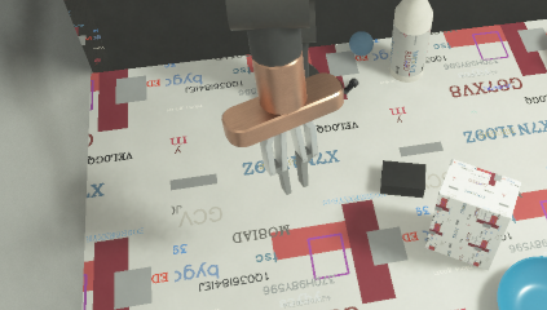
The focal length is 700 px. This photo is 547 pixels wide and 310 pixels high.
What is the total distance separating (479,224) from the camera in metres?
0.886

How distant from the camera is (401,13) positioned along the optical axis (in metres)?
1.066

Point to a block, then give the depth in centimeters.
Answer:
(402, 178), 103.7 centimeters

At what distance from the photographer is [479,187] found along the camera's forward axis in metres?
0.872

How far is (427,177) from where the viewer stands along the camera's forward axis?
41.91 inches

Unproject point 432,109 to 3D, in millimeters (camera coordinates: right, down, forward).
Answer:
(265, -76, 1139)

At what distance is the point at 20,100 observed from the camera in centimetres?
84.2

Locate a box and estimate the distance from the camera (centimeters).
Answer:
(472,213), 87.4 centimeters

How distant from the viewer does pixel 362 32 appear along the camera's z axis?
3.902 ft

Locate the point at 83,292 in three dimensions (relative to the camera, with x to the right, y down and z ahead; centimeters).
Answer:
(-25.6, 18.7, 99.8)

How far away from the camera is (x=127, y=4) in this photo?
1388 millimetres

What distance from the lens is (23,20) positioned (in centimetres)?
89.5
